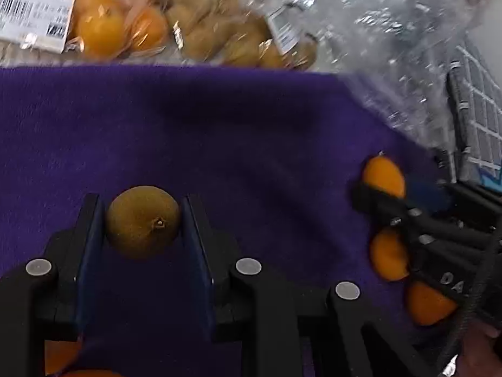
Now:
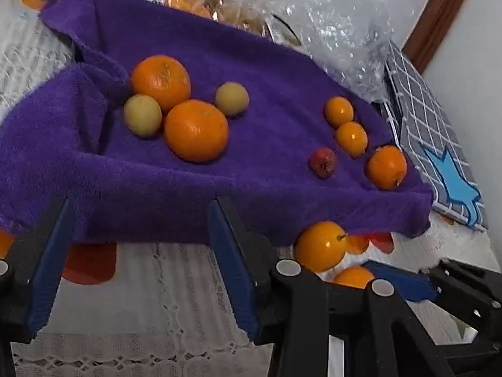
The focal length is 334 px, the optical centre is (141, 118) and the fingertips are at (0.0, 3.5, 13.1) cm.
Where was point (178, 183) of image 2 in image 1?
out of view
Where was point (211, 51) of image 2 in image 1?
[157, 122]
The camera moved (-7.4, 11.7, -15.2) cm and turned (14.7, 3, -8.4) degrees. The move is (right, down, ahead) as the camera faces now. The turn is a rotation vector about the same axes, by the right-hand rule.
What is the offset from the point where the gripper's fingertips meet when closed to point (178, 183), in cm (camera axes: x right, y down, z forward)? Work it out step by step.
Match in image 1: out of view, so can't triangulate
Estimated depth ≈ 14.6 cm
Right of the camera = (x − centre x) × depth / focal length = (178 − 141) × 14.6 / 334 = 1.6 cm
Down from the camera = (y − centre y) × depth / focal length = (183 − 118) × 14.6 / 334 = 2.8 cm
From the fingertips = (right, down, depth) − fingertips = (1.6, 2.8, 14.6) − (0.0, 3.5, 13.1) = (1.6, -0.7, 1.5) cm
Between the fingers? no
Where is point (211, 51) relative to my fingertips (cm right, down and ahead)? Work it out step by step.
Match in image 1: (157, 122)
Lens distortion: small
Corrected for the turn = (157, 122) rotated by (-14.7, -3, 8.4) degrees = (132, 211)
Parallax in y = 211 − 51 = 160 px
Pixels from centre = 211 − 118 = 93 px
Depth = (focal length × move down − pixels from centre × move ahead) / parallax = (334 × 11.7 − 93 × (-15.2)) / 160 = (3907.8 − (-1413.6)) / 160 = 5321.4 / 160 = 33.3 cm
Right of the camera ≈ 7.2 cm
Down from the camera ≈ -6.8 cm
From the fingertips = (right, down, depth) − fingertips = (7.2, -6.8, 33.3) − (0.0, 3.5, 13.1) = (7.2, -10.3, 20.2) cm
Between the fingers? no
